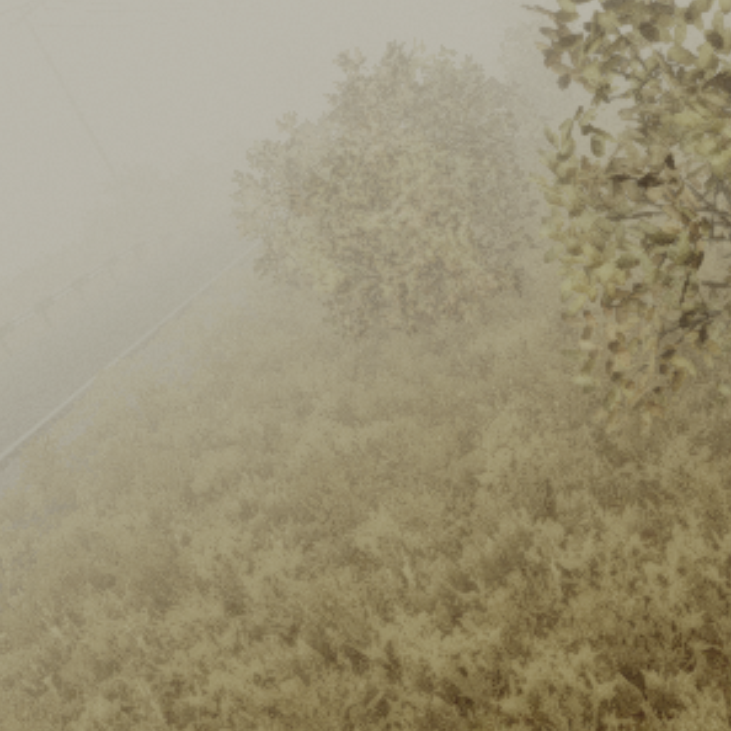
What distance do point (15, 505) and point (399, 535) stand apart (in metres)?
6.81

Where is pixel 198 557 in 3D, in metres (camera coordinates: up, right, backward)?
(-1.67, -1.47, -6.90)

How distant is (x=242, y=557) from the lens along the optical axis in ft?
23.9

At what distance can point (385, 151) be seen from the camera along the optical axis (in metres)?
10.2

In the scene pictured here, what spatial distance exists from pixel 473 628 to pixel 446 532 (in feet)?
4.87

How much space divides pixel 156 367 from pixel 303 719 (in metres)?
11.2

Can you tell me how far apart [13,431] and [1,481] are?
2012 mm

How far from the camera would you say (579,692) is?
4.31m

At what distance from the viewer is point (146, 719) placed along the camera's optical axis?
6168 mm

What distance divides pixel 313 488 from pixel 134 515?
234cm

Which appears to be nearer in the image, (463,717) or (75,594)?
(463,717)

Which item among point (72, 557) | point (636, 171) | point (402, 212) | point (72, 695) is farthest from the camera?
point (402, 212)

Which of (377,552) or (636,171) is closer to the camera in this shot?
(636,171)

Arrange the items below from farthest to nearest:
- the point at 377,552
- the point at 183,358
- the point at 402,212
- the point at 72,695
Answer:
the point at 183,358, the point at 402,212, the point at 72,695, the point at 377,552

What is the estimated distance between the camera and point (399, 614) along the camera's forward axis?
18.4 ft

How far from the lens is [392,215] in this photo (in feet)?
31.2

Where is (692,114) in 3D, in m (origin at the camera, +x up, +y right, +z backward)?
(1.26, 1.63, -3.95)

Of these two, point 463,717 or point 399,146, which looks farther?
point 399,146

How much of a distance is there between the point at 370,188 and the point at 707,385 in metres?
5.03

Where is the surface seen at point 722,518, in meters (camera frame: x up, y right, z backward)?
(-0.94, 2.21, -5.00)

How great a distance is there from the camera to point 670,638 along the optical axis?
4366 mm

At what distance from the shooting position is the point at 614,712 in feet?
13.6

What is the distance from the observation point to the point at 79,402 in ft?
48.3
